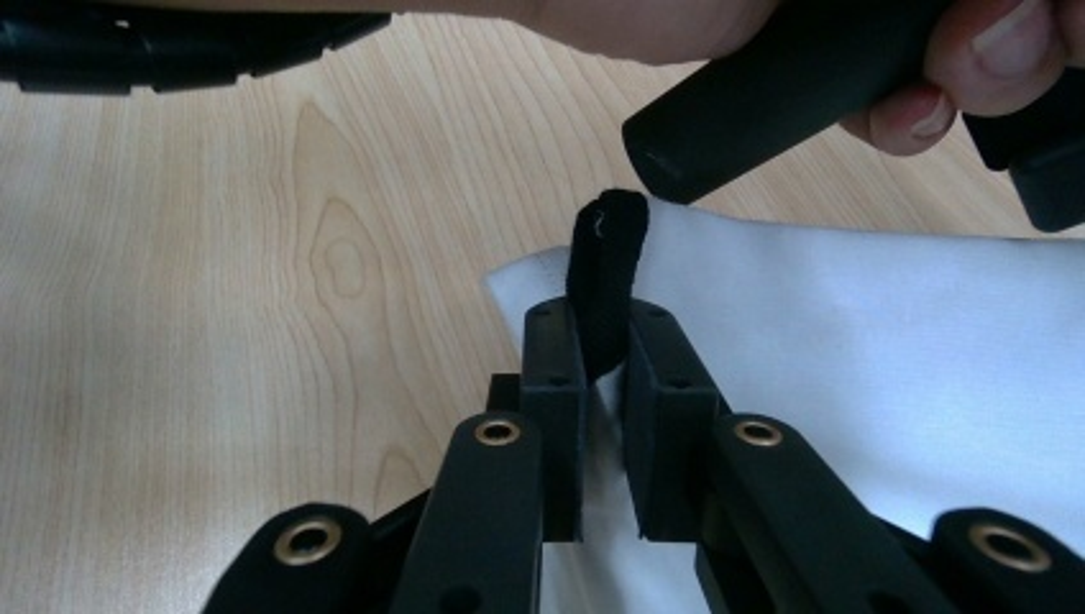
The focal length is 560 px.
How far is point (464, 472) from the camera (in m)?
0.063
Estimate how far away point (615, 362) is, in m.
0.096
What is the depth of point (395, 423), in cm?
15.9
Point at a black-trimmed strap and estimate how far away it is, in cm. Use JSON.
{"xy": [605, 295], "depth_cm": 10.0}
